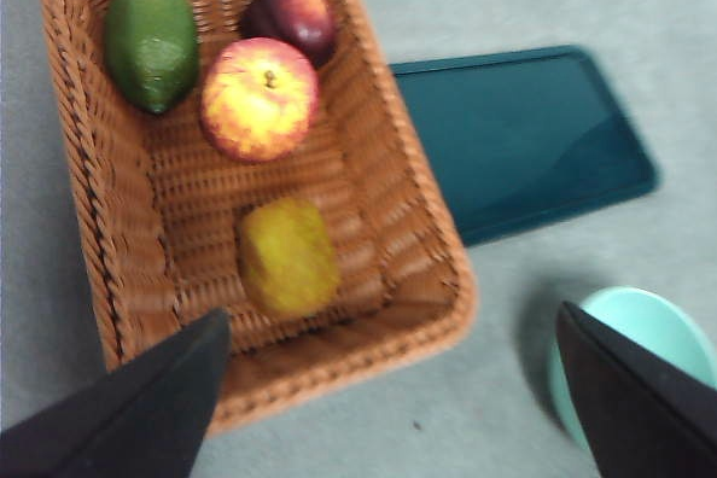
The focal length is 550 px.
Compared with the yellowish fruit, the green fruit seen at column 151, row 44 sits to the left in the photo.
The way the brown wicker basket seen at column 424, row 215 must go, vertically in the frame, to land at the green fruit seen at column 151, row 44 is up.
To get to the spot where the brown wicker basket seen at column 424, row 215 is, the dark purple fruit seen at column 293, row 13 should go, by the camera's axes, 3.3 in to the right, 5.1 in down and 0.4 in back.
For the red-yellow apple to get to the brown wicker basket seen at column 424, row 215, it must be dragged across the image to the right.
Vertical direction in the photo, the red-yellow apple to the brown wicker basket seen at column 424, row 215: down.
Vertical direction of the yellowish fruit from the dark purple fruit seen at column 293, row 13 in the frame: down
